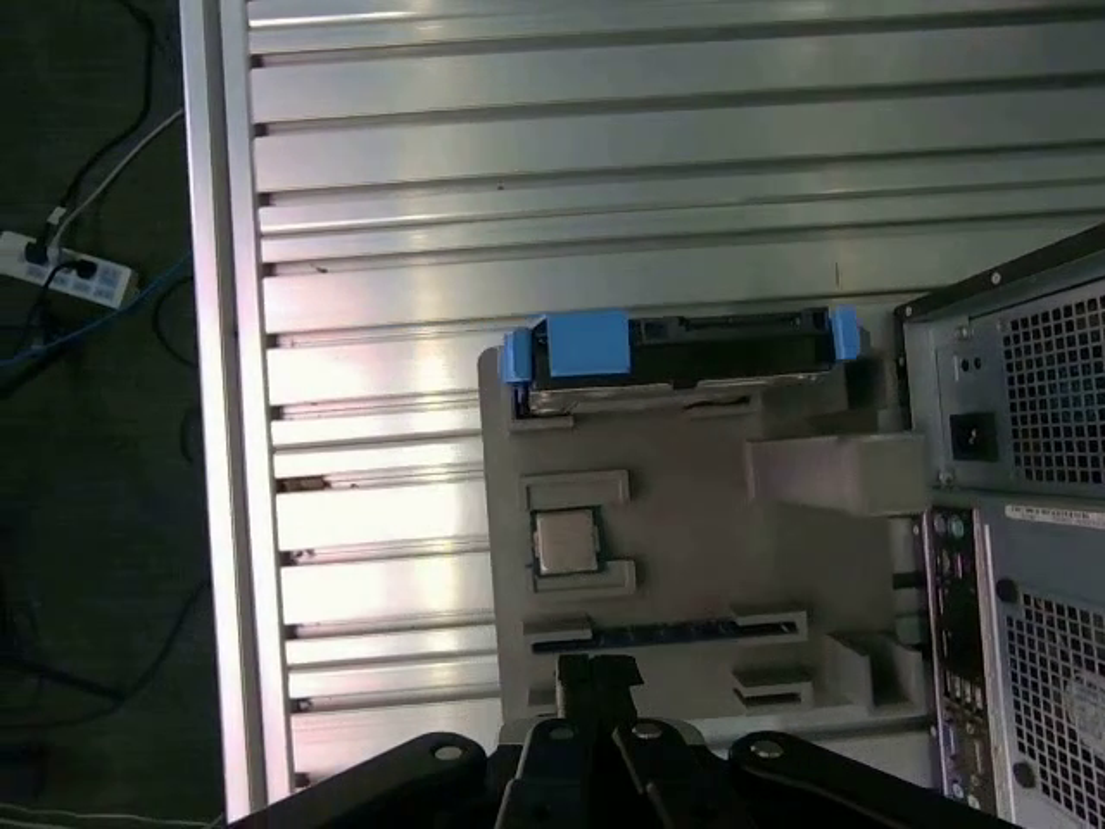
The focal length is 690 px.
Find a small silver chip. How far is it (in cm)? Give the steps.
Location: (565, 539)
Opposite edges: (536, 545), (596, 539)
Apparent span = sqrt((596 - 536)**2 + (545 - 539)**2) = 60 px
Physical span ~ 3.2 cm
Depth = focal length * physical span / apparent span = 690 * 3.2 / 60 = 36.8 cm
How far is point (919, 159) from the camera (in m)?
0.391
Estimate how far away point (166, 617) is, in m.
1.180
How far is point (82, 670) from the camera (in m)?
1.169
